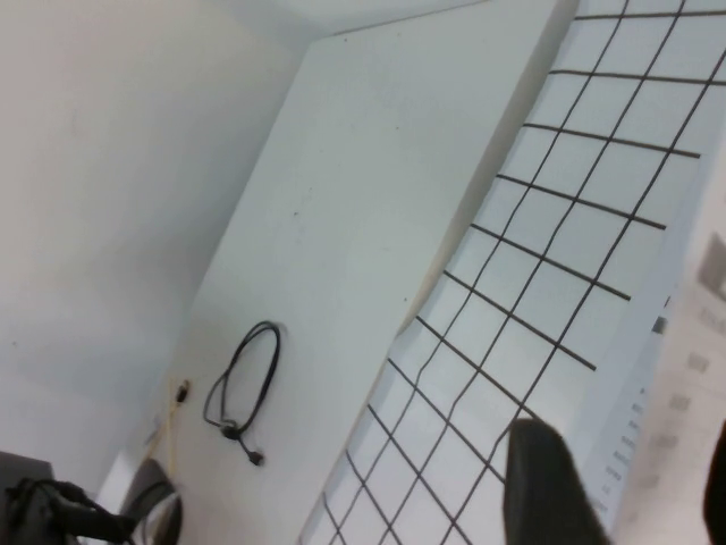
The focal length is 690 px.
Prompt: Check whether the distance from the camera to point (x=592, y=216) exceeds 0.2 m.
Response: yes

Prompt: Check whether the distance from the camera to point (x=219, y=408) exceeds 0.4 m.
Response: yes

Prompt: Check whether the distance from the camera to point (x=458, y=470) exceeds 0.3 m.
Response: yes

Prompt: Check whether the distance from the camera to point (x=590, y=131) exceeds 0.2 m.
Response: yes

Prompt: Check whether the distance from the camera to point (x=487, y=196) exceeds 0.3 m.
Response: yes

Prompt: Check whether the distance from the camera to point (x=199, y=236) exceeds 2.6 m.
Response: no

